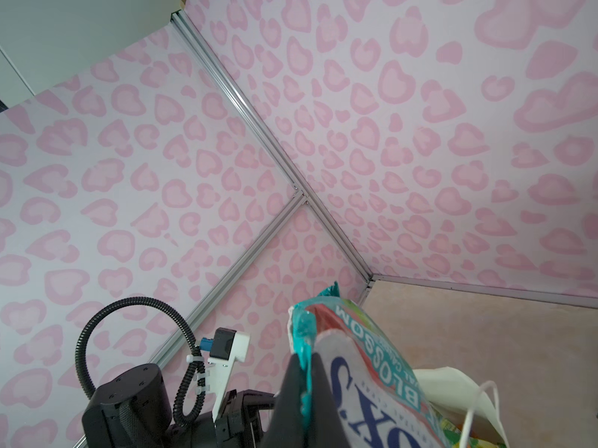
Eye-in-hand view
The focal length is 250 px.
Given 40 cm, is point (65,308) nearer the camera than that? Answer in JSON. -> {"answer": false}
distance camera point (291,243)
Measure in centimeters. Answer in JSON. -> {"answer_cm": 81.6}
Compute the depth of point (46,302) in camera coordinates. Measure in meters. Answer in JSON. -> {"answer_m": 0.516}
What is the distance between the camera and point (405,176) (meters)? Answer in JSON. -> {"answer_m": 0.576}
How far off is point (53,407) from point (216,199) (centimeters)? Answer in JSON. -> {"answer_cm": 52.4}
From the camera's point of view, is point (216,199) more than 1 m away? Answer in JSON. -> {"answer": false}
